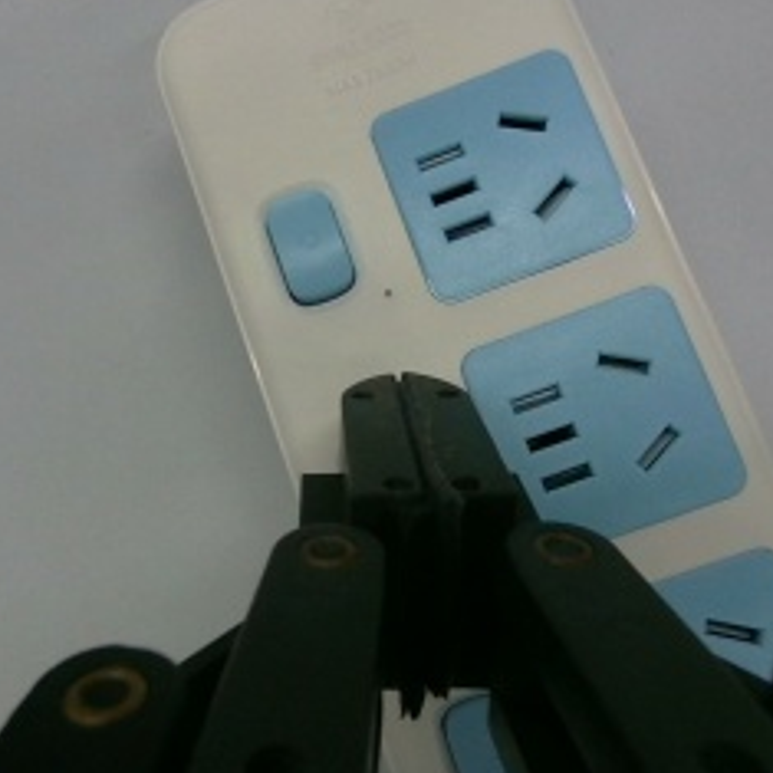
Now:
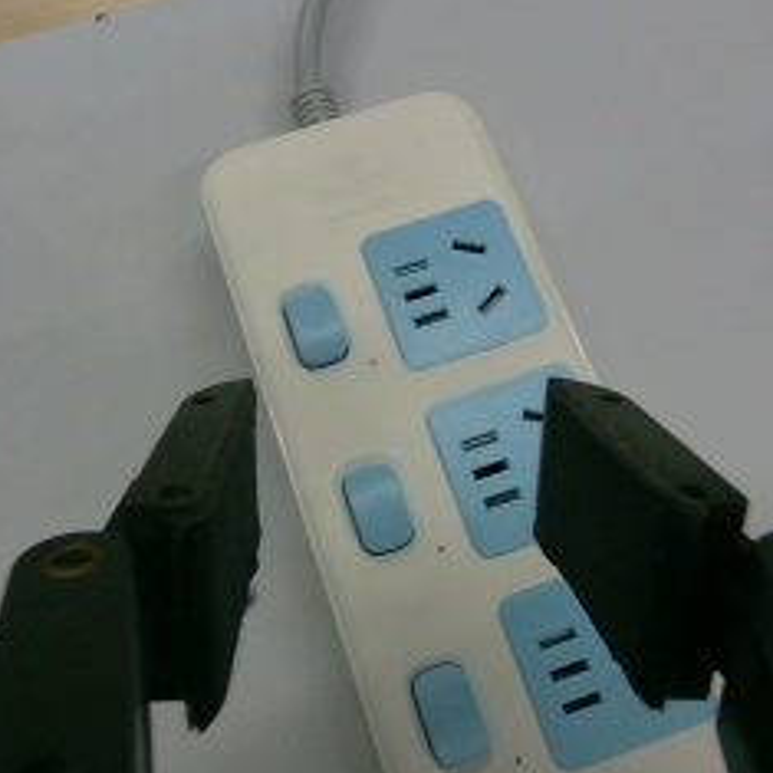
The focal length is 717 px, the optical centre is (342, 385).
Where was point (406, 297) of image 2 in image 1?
[433, 200]
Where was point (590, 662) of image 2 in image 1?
hidden
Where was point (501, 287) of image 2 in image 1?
[569, 179]
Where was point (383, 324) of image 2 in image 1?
[402, 239]
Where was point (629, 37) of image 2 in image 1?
out of view
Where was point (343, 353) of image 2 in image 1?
[349, 282]
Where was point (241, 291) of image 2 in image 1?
[212, 201]
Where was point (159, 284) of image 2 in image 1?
[128, 193]
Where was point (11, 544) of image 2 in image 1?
out of view
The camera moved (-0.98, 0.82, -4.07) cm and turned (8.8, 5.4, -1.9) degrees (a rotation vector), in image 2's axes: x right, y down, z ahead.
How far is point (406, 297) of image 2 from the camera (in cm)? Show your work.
Same point in image 1: (433, 200)
Lens distortion: small
Without the rotation = (433, 200) rotated by (-8.8, -5.4, 1.9) degrees = (367, 317)
Disparity in x = 367 - 406 = -39 px
Pixels from centre = 367 - 342 = 25 px
Depth = (focal length * move right - pixels from centre * move ahead) / disparity = (717 * (-0.98) - 25 * (-4.07)) / (-39) = (-702.66 - (-101.75)) / (-39) = -600.91 / (-39) = 15.4 cm
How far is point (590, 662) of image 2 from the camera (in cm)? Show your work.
Same point in image 1: hidden, so can't triangulate
Depth: about 14.0 cm
